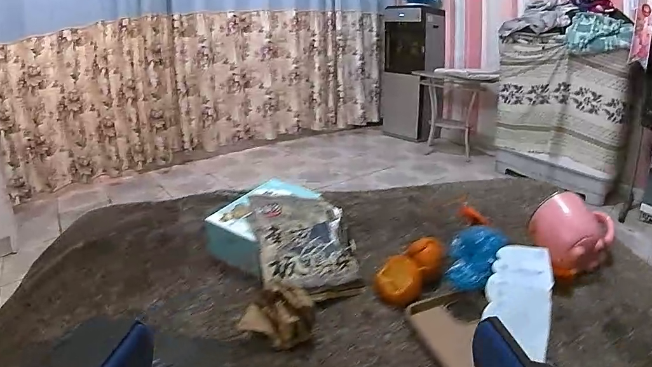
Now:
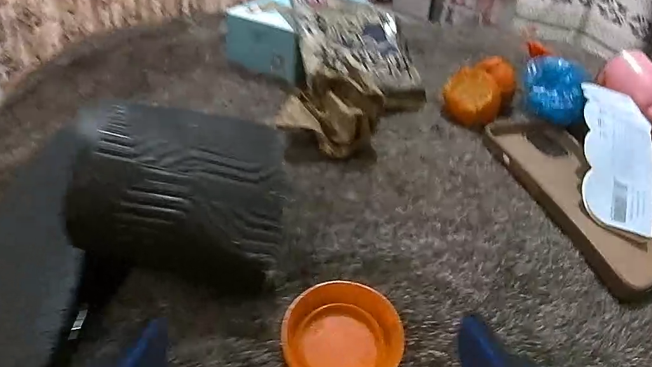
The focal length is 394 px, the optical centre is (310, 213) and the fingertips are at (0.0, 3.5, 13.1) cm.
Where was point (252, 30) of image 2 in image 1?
[224, 235]
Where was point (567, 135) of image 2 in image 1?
[481, 300]
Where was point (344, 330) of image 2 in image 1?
out of view
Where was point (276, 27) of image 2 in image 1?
[242, 236]
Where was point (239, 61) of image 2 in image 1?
[219, 255]
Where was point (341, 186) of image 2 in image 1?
out of view
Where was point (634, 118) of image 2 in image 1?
[539, 278]
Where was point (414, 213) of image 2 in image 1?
out of view
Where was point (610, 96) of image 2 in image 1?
[524, 256]
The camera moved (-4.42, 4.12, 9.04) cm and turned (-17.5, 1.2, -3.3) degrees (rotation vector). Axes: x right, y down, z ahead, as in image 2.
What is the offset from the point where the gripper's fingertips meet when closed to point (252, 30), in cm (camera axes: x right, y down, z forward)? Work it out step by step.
Same point in image 1: (224, 235)
Lens distortion: too large to triangulate
Depth by eye ≈ 27.0 cm
Right of the camera ≈ -4.3 cm
Down from the camera ≈ -13.7 cm
From the fingertips = (right, down, depth) − fingertips = (-4.3, -13.7, 27.0) − (0.0, 3.5, 13.1) = (-4.3, -17.2, 13.9) cm
If I closed now, would that point be between the fingertips? no
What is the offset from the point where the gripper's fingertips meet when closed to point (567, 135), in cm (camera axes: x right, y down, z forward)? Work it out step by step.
Same point in image 1: (481, 300)
Lens distortion: too large to triangulate
Depth by eye ≈ 23.7 cm
Right of the camera ≈ 18.6 cm
Down from the camera ≈ -5.7 cm
From the fingertips = (right, down, depth) − fingertips = (18.6, -5.7, 23.7) − (0.0, 3.5, 13.1) = (18.6, -9.2, 10.6) cm
If I closed now, would that point be between the fingertips? no
